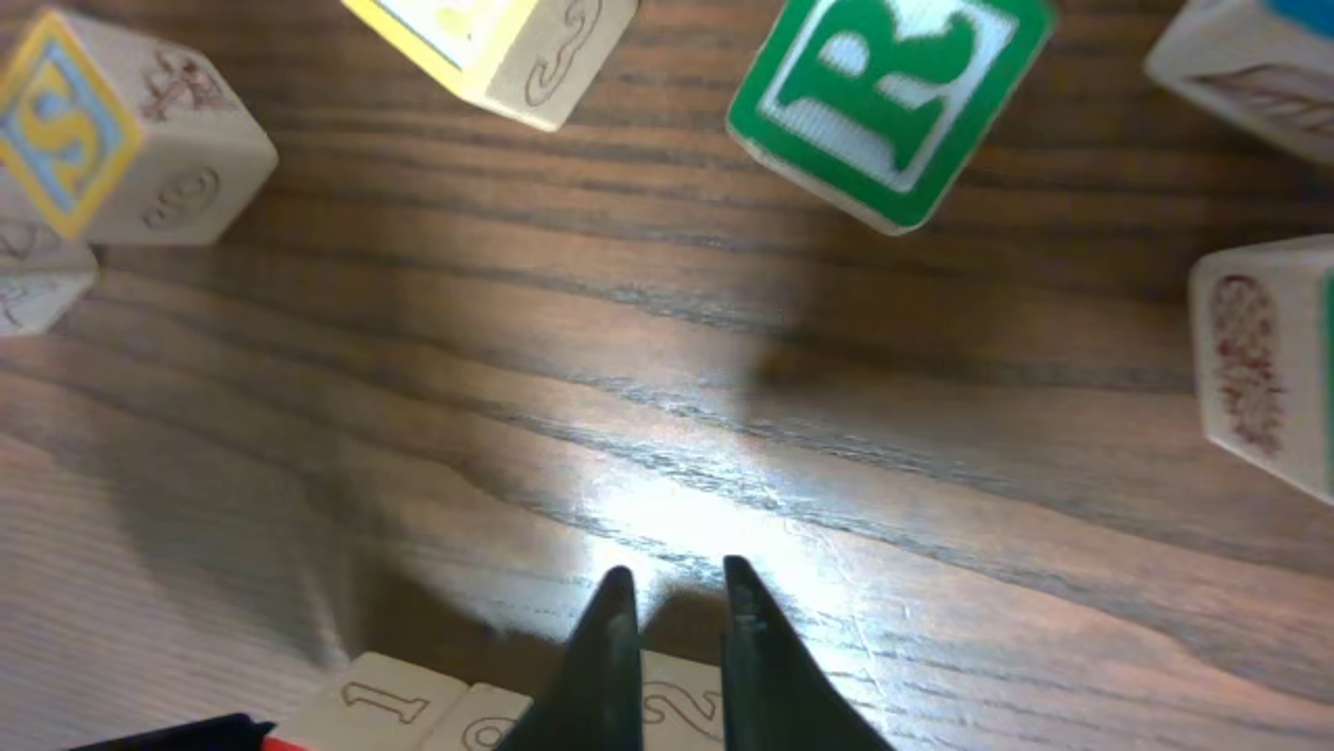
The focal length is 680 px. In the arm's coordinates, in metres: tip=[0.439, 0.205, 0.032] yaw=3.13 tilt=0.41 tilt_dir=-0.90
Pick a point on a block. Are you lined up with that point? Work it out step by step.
Block: at (136, 147)
Where the gripper would land: (712, 528)
Error right in the picture ≈ -0.098 m
Error up in the picture ≈ 0.071 m
Picture right, in the arm's axes = (cos(yaw), sin(yaw)) = (cos(3.13), sin(3.13)) = (-1.000, 0.012)
Picture up, in the arm's axes = (-sin(yaw), cos(yaw)) = (-0.012, -1.000)
Move = error right · picture right + error up · picture up = -0.098 · (-1.000, 0.012) + 0.071 · (-0.012, -1.000) = (0.097, -0.072) m
Target = tip + move = (0.439, 0.205) + (0.097, -0.072) = (0.536, 0.133) m
Length of the move = √(0.097² + (-0.072)²) = 0.121 m
Lined up (within 0.02 m)? 0.121 ≥ 0.02, so no
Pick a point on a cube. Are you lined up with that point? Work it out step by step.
Cube: at (1262, 301)
Where the gripper would land: (712, 528)
Error right in the picture ≈ 0.075 m
Error up in the picture ≈ 0.046 m
Picture right, in the arm's axes = (cos(yaw), sin(yaw)) = (cos(3.13), sin(3.13)) = (-1.000, 0.012)
Picture up, in the arm's axes = (-sin(yaw), cos(yaw)) = (-0.012, -1.000)
Move = error right · picture right + error up · picture up = 0.075 · (-1.000, 0.012) + 0.046 · (-0.012, -1.000) = (-0.076, -0.045) m
Target = tip + move = (0.439, 0.205) + (-0.076, -0.045) = (0.363, 0.160) m
Length of the move = √((-0.076)² + (-0.045)²) = 0.088 m
Lined up (within 0.02 m)? 0.088 ≥ 0.02, so no
